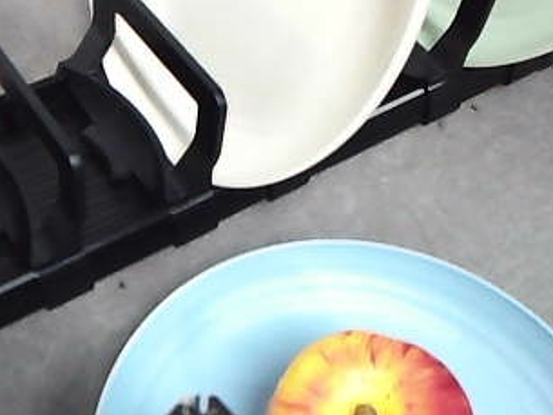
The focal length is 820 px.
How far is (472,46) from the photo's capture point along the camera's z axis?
438 mm

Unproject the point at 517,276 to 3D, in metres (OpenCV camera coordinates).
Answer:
(0.112, 0.033, 0.397)

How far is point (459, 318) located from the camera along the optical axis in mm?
359

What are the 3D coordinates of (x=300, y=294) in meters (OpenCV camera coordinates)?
(0.010, 0.038, 0.359)

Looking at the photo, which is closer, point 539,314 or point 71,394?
point 71,394

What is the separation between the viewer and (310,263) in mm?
361

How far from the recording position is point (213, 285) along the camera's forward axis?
0.34 m

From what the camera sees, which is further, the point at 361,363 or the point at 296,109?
the point at 296,109

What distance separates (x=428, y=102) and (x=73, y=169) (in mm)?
206

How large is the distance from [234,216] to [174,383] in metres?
0.10

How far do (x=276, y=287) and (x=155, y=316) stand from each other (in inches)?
2.27

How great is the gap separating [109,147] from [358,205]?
126mm

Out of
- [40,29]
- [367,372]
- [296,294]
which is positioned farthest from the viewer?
[40,29]

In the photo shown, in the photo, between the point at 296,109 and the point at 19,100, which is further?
the point at 296,109

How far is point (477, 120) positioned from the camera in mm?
461

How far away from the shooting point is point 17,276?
1.112 feet

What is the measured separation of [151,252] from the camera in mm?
378

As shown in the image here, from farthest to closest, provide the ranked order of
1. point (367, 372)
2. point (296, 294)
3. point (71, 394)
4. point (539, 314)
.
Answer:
1. point (539, 314)
2. point (296, 294)
3. point (71, 394)
4. point (367, 372)

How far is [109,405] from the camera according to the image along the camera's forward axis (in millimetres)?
305

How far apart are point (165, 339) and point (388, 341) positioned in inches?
3.77

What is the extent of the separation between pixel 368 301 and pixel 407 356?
0.08m

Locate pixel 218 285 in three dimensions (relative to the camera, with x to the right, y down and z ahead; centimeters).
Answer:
(-2.4, 3.3, 34.6)

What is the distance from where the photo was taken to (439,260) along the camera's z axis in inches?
15.68
